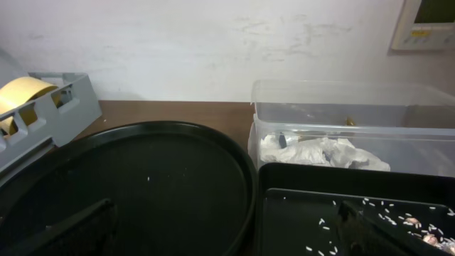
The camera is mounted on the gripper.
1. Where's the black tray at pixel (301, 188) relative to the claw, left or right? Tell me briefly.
right
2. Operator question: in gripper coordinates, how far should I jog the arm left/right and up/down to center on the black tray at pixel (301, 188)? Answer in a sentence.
It's 4.2 inches to the right and 5.7 inches down.
